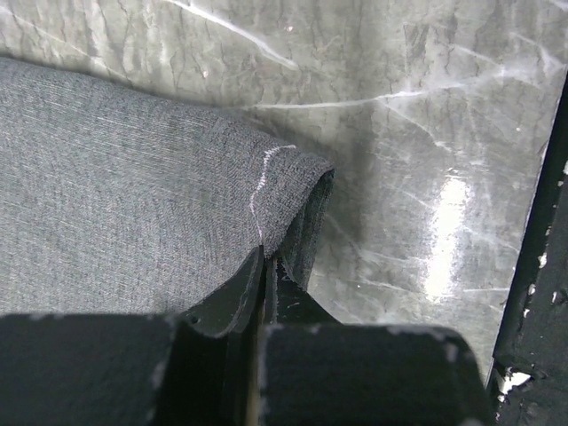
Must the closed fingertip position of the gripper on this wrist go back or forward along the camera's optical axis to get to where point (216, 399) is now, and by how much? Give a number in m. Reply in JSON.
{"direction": "back", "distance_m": 0.093}

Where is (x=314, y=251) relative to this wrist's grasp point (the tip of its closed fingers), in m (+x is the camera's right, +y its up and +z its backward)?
(0.021, 0.001, -0.011)

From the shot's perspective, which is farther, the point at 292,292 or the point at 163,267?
the point at 163,267

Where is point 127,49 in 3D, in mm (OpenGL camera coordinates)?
(-77, 82, -170)

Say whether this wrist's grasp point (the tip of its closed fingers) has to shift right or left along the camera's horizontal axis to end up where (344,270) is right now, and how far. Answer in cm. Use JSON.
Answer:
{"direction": "right", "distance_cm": 3.6}

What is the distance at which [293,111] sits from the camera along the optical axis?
15.6cm

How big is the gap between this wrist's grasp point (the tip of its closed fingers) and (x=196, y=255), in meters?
0.042

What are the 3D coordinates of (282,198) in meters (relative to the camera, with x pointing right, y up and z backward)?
(0.000, 0.007, -0.137)

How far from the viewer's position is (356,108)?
0.489 ft

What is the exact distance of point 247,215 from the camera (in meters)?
0.150

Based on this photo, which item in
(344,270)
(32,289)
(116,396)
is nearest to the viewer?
(116,396)

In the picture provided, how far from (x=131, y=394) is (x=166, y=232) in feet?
0.490

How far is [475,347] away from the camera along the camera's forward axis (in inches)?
6.29

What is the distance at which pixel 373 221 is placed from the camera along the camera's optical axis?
159mm

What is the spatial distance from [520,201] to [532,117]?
1.30 inches

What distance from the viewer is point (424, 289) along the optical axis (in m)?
0.160

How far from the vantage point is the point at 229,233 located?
15.9 cm

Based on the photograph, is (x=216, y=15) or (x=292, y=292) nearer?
(x=292, y=292)

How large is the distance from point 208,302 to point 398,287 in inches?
4.15

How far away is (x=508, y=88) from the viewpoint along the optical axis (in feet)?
0.436

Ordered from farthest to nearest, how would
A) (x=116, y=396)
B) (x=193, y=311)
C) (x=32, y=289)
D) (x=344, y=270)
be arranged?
(x=32, y=289)
(x=344, y=270)
(x=193, y=311)
(x=116, y=396)

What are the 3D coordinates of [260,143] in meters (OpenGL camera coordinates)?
(-0.009, 0.030, -0.146)

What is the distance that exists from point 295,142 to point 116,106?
0.286 feet

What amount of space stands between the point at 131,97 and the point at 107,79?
25 millimetres

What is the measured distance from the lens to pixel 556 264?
142 mm

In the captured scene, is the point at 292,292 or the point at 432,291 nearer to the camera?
the point at 292,292

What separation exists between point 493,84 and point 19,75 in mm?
221
